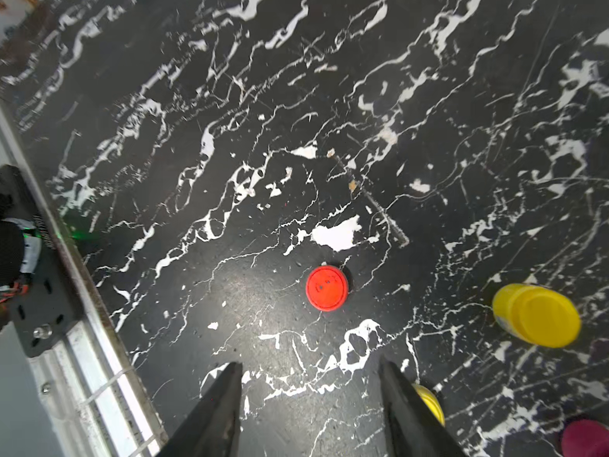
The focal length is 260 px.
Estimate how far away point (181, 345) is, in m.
0.236
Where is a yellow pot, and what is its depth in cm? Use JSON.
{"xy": [534, 314], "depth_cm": 15.4}
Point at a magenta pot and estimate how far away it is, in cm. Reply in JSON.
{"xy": [594, 438], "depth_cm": 15.5}
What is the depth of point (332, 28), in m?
0.238
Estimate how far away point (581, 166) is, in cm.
18.4
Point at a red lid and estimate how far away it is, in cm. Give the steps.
Pixel: (326, 288)
Opposite edges: (307, 280), (348, 295)
Span in pixels = √((348 - 307)² + (295 - 280)²) = 44 px
Actual span ≈ 3.4 cm
Distance = focal length · actual span / span in pixels = 260 · 3.4 / 44 = 20.1 cm
